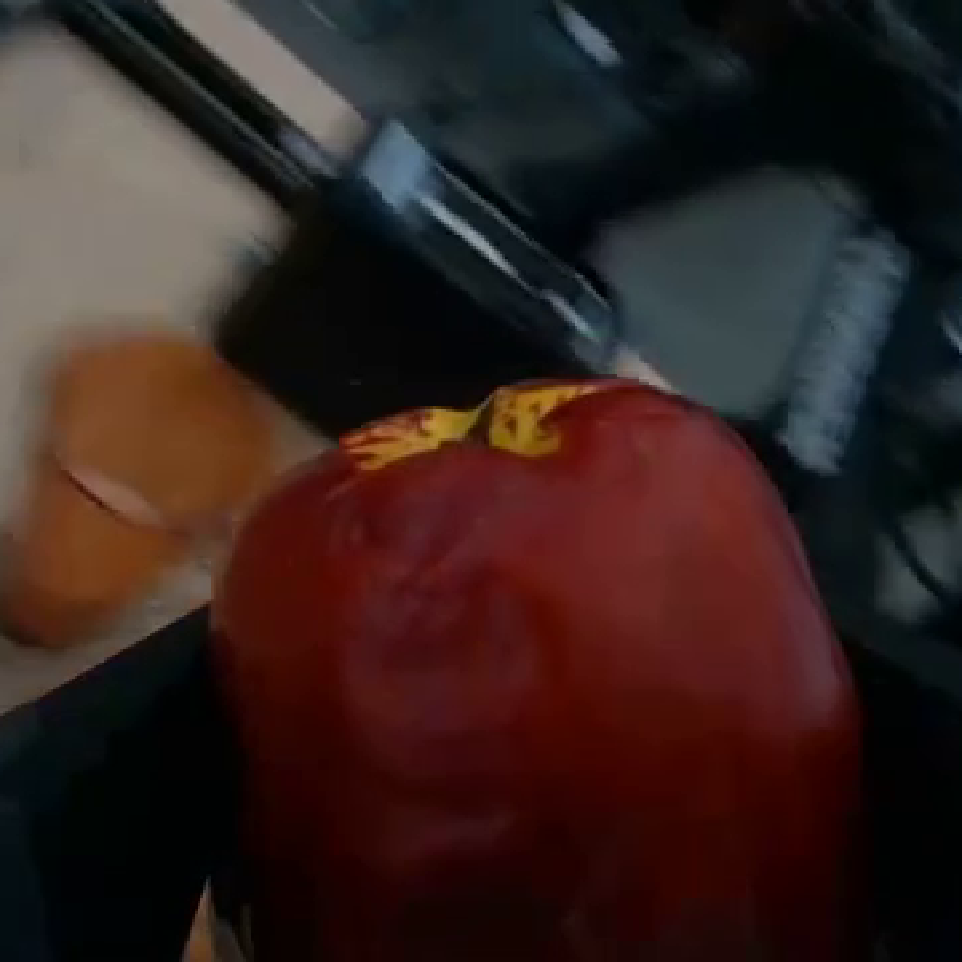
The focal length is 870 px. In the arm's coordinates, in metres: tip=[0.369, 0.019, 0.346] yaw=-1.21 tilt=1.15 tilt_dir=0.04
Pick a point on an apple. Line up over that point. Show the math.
Apple: at (533, 682)
Going straight down, the gripper lands at: (533, 641)
Error right in the image ≈ -0.020 m
Error up in the image ≈ -0.021 m
Image right, in the arm's axes = (cos(yaw), sin(yaw)) = (cos(-1.21), sin(-1.21)) = (0.353, -0.936)
Image up, in the arm's axes = (-sin(yaw), cos(yaw)) = (0.936, 0.353)
Move = error right · image right + error up · image up = -0.020 · (0.353, -0.936) + (-0.021) · (0.936, 0.353) = (-0.027, 0.011) m
New position = tip + move = (0.369, 0.019) + (-0.027, 0.011) = (0.342, 0.030) m
Distance to move = √((-0.027)² + 0.011²) = 0.029 m
Lined up already (within 0.02 m)? 0.029 ≥ 0.02, so no
